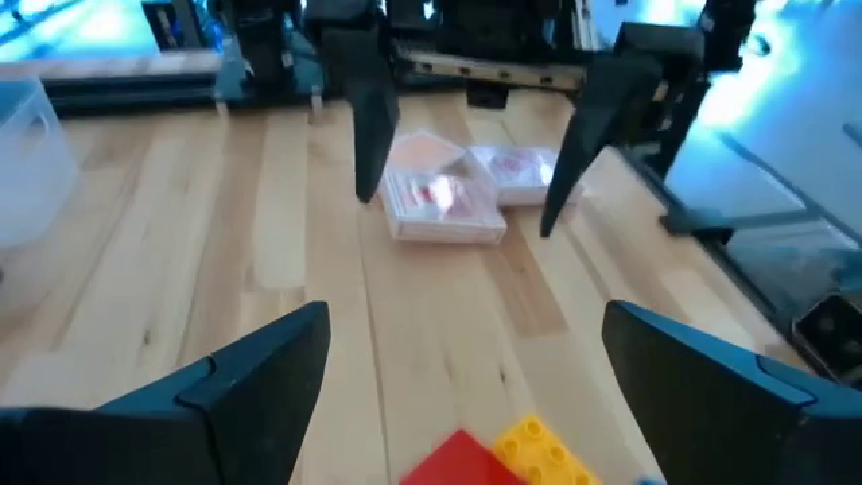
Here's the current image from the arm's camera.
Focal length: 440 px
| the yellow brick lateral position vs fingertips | Right: 38 mm. |
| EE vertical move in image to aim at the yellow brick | Down. |
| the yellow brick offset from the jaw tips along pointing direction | 72 mm. |
